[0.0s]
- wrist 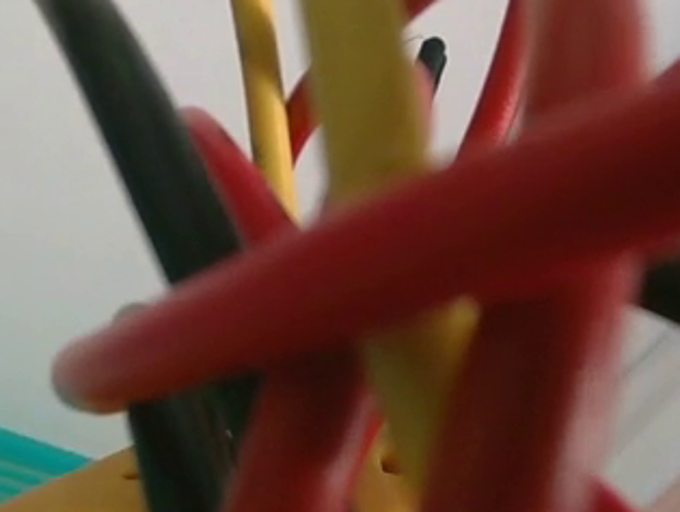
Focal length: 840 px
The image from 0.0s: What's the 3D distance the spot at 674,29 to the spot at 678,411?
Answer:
About 0.402 m.
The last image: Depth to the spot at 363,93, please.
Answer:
About 0.058 m.
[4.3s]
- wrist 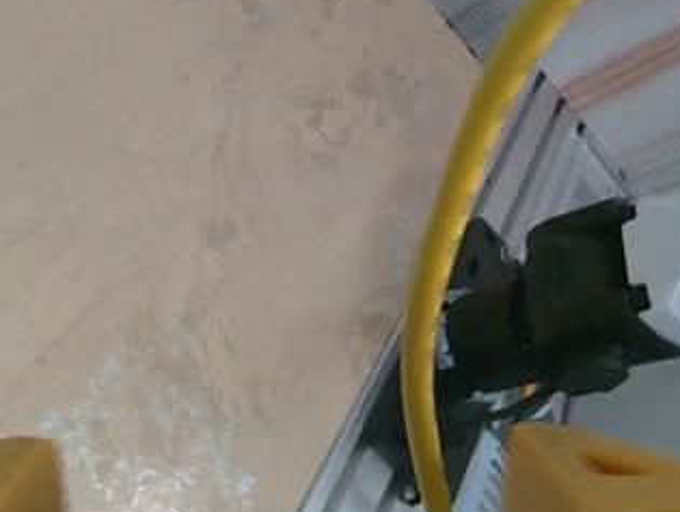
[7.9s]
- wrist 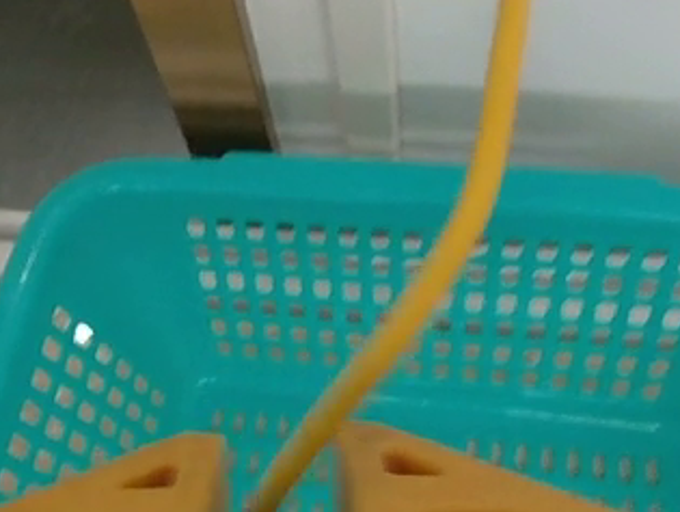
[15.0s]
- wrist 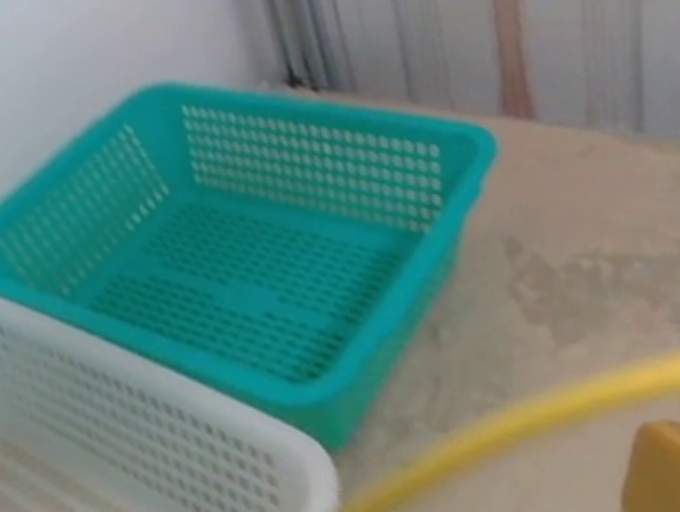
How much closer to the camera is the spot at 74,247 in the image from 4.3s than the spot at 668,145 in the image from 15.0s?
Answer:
0.320 m.
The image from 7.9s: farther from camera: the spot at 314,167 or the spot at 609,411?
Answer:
The spot at 609,411.
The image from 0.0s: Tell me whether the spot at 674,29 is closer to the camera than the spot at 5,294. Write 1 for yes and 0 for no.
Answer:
0
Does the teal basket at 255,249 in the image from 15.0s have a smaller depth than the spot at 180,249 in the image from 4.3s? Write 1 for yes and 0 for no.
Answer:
0
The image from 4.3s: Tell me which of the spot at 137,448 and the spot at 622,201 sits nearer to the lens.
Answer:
The spot at 137,448.
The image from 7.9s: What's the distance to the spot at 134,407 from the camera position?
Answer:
About 0.313 m.
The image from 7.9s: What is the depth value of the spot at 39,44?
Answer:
About 1.580 m.
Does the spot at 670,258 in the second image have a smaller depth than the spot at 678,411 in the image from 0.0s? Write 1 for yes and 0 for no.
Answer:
1
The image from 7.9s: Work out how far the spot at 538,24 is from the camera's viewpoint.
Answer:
About 0.340 m.
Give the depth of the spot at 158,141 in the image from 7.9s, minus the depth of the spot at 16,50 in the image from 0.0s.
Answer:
0.867 m.
